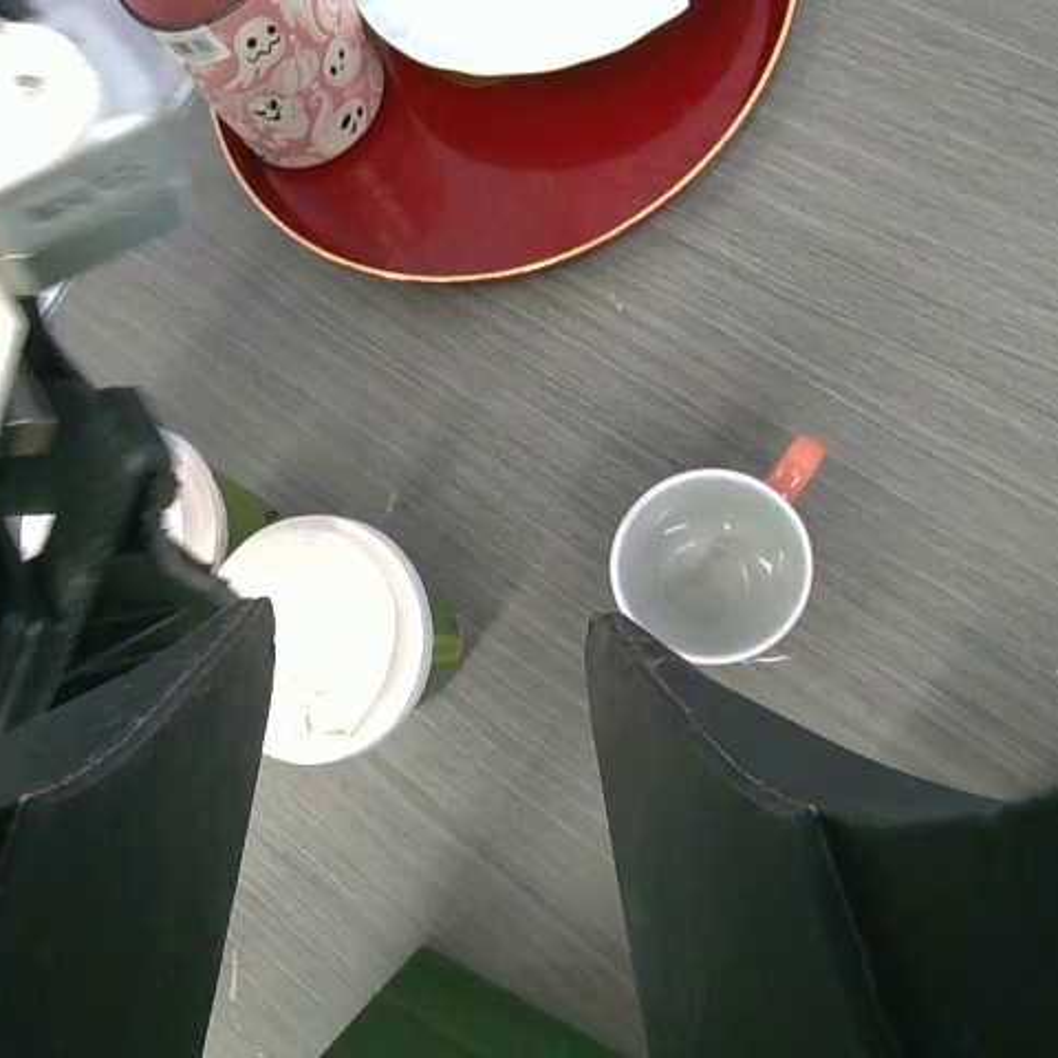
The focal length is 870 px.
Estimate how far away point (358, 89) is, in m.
0.42
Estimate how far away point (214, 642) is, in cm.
12.2
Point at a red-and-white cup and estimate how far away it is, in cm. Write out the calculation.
Pixel: (710, 563)
Endpoints: (616, 535), (809, 555)
Size in pixels = √((809 − 616)² + (555 − 535)²) = 194 px
Physical size ≈ 6.6 cm
Depth = focal length × physical size ÷ size in pixels = 870 × 6.6 ÷ 194 = 29.6 cm
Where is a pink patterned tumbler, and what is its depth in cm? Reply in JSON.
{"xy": [285, 67], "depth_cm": 38.5}
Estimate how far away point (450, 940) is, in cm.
39.3
